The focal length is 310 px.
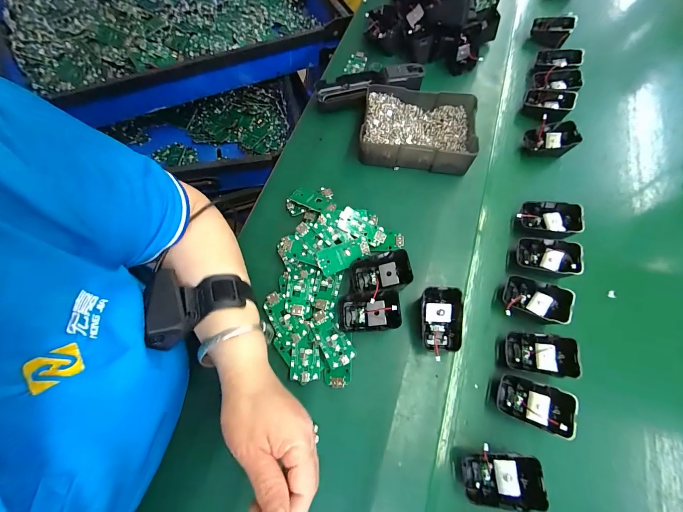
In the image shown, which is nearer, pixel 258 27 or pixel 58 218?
pixel 58 218

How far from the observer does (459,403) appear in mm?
343

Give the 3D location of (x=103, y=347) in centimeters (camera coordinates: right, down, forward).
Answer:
(-16.3, 6.2, 21.3)

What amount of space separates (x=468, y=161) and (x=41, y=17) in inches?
33.35

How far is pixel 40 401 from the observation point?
0.187m

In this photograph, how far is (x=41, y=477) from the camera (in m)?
0.190

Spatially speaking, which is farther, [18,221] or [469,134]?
[469,134]

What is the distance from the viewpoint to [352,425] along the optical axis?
510mm

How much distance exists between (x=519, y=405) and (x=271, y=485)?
0.875ft

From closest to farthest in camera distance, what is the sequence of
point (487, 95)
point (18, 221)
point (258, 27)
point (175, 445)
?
point (18, 221), point (175, 445), point (487, 95), point (258, 27)

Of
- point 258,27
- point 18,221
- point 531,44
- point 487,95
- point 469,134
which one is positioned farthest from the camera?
point 258,27

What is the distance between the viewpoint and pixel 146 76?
523mm

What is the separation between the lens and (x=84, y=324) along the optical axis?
8.09 inches

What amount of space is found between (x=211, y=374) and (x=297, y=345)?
0.377 feet

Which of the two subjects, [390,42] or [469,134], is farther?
[390,42]

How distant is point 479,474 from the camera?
0.307 metres

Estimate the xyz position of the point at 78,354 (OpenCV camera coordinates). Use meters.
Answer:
(-0.168, 0.063, 0.199)

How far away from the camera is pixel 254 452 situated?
215 millimetres

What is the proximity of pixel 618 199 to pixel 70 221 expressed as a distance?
0.656 metres

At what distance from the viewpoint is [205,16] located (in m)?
0.690

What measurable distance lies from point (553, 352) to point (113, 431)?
42.1cm

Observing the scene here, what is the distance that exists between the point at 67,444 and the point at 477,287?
412mm

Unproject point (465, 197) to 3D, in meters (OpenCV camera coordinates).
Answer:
(0.173, -0.082, 0.434)
